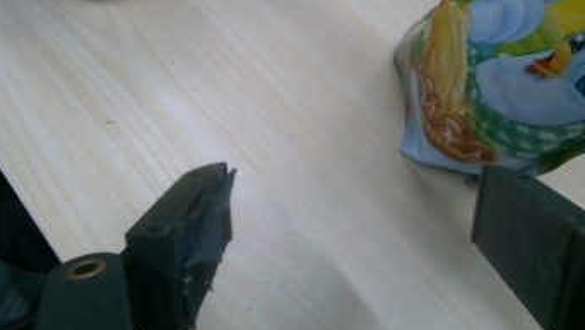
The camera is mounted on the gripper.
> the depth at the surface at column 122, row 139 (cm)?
Roughly 15.1 cm.
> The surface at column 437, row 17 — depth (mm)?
Roughly 150 mm.
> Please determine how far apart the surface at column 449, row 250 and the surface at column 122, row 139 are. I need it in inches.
Roughly 5.6 in.
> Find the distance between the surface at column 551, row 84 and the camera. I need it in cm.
Roughly 10.7 cm.
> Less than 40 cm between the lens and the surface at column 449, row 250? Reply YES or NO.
YES.
